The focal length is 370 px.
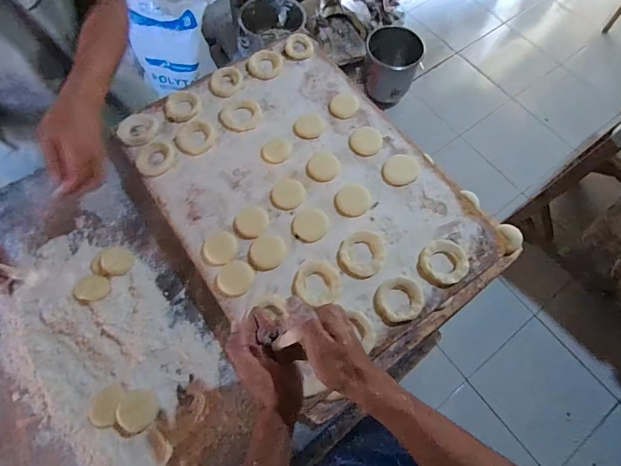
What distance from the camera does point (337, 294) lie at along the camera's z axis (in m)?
0.543

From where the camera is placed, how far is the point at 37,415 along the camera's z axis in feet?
1.685

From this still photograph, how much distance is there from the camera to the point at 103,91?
612 millimetres

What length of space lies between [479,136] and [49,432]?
186.5cm

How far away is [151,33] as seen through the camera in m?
1.407

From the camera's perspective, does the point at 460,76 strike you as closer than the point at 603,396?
No

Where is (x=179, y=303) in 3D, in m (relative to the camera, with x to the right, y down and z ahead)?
(-0.204, 0.110, 0.578)

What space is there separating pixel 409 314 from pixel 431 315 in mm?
39

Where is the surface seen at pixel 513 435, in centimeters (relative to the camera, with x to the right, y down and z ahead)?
(73.6, 73.4, 134.6)

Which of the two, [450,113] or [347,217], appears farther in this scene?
[450,113]

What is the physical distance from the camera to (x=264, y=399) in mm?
396

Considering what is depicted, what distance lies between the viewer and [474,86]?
194.8 cm

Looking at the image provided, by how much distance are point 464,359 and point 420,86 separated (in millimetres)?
1271

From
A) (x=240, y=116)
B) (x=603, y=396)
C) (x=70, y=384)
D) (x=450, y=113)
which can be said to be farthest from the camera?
(x=450, y=113)

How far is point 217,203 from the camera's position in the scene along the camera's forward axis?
0.606 metres

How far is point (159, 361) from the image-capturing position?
1.767ft

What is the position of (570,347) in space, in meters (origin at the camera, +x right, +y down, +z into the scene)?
(1.011, 0.444, 1.448)

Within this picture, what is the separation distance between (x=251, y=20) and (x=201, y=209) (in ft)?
4.695

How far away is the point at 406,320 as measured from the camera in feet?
1.735

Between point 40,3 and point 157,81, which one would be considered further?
point 157,81

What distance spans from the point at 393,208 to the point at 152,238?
404 millimetres

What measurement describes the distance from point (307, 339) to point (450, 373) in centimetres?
128.4

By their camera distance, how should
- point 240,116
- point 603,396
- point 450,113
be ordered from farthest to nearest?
1. point 450,113
2. point 603,396
3. point 240,116
